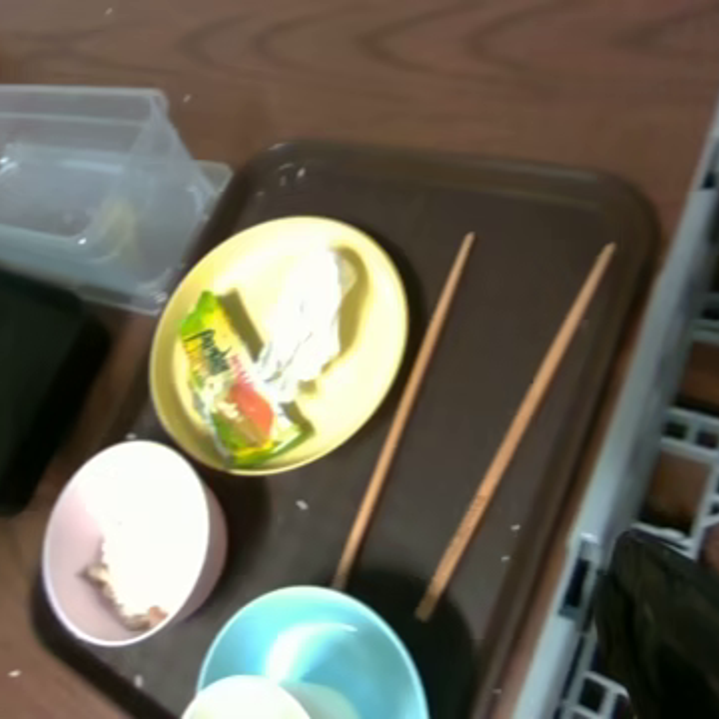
the plate at (222,282) from gripper fingertips	40 cm.
